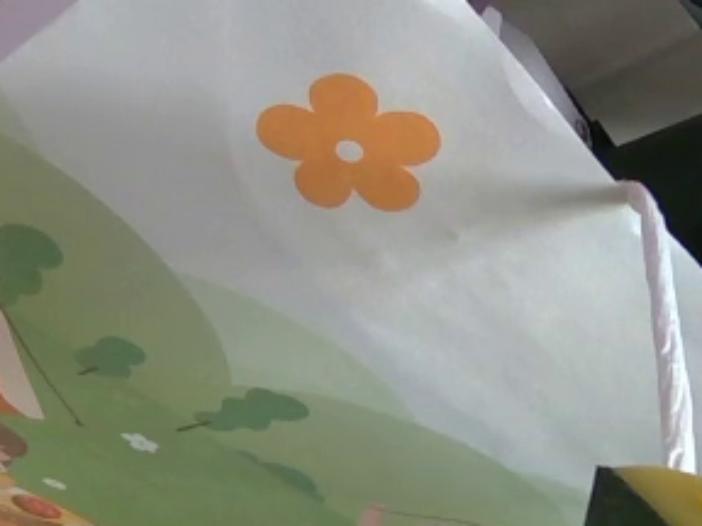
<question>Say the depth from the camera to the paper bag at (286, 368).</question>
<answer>7.1 in</answer>
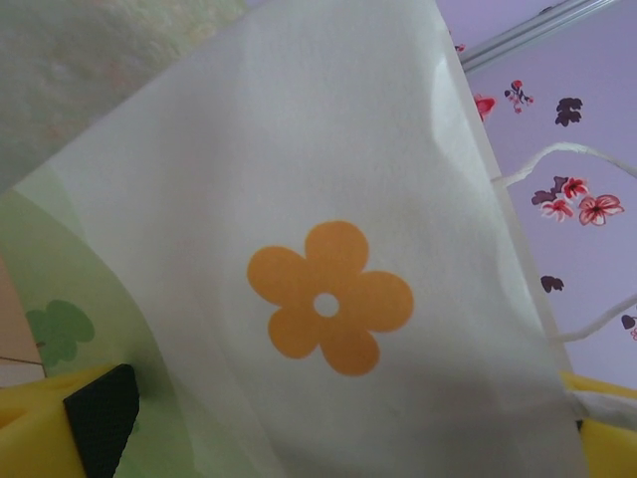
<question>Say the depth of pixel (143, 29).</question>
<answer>15.4 in</answer>
